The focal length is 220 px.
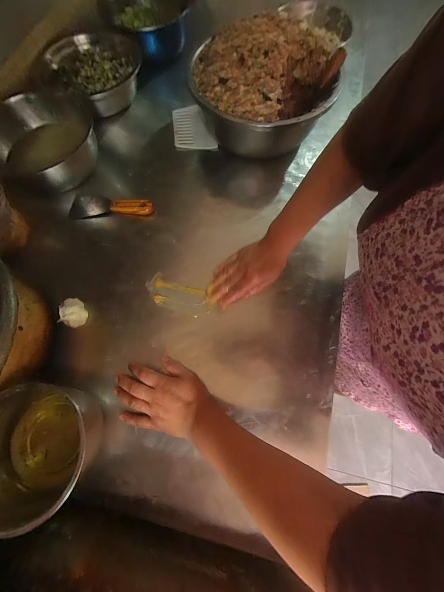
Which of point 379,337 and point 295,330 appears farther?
point 295,330

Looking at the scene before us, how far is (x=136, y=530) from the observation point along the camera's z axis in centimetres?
33.2

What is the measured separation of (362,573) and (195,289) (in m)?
0.377

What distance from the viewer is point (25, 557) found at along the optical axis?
26.7 cm

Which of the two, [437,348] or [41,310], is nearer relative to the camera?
[437,348]

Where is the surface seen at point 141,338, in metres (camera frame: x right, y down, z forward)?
(-0.150, 0.078, 0.402)

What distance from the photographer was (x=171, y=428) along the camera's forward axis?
1.095 feet

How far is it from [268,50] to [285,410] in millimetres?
650

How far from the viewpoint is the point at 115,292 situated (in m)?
0.432

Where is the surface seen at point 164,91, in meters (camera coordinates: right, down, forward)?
(-0.163, -0.577, 0.612)

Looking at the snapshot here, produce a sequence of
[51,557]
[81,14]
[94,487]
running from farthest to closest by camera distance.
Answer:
1. [81,14]
2. [94,487]
3. [51,557]

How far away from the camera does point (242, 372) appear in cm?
38.3

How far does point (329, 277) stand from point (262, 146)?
0.316m

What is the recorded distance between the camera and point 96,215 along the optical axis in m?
0.489

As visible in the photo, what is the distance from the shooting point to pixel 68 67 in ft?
1.874

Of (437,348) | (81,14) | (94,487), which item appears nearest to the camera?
(437,348)

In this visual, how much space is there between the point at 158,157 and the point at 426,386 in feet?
2.085

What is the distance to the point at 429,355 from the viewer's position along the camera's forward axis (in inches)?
6.17

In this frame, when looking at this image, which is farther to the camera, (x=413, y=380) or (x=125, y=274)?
(x=125, y=274)

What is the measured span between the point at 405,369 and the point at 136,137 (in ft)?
2.564

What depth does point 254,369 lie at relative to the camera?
38.6 cm

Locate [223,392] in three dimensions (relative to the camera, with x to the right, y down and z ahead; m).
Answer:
(0.003, 0.165, 0.371)

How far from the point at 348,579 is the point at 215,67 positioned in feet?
2.292
